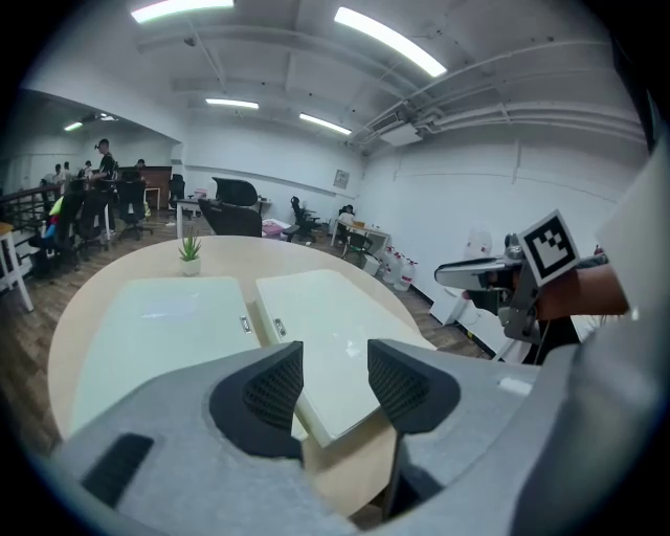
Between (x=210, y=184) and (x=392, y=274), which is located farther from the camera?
(x=392, y=274)

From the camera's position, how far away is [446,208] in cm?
226.9

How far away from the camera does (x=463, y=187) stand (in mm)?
1975

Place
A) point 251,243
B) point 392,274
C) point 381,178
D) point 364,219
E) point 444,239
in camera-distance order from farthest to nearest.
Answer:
point 364,219, point 381,178, point 392,274, point 444,239, point 251,243

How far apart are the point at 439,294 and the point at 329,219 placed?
4304 millimetres

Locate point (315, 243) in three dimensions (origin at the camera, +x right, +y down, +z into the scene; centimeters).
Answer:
(-48.0, -50.6, 400.0)

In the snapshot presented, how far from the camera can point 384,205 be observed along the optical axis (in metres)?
3.848

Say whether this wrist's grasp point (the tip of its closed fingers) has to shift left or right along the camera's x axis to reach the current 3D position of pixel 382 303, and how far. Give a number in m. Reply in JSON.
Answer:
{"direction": "right", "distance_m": 0.151}

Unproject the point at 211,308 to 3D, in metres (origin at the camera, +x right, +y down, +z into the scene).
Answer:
(-0.196, 0.073, 0.213)

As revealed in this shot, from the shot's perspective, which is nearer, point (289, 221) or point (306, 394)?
point (306, 394)

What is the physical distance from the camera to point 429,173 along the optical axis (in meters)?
2.591

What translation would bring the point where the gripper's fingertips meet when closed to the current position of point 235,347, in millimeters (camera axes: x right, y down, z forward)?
(-135, 54, 60)

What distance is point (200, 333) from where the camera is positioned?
0.165m

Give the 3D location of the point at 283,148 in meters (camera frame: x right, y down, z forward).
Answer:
(-1.528, -3.439, 4.009)

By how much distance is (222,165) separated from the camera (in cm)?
369.0

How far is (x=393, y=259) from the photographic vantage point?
279.4 cm

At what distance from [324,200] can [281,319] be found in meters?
5.353

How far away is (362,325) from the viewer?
0.277 m

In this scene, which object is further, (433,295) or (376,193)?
(376,193)

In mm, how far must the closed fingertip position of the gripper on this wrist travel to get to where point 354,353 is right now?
133

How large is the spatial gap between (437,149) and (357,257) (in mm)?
2887

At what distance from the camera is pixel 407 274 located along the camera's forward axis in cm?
254.5

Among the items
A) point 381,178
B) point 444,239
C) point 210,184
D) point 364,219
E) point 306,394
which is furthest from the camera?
point 364,219

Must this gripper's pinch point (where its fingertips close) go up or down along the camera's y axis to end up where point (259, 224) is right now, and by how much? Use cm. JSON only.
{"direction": "up", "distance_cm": 28.3}

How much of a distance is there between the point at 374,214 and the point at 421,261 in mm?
2098

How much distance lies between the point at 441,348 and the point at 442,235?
5.789ft

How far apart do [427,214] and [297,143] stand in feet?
13.647
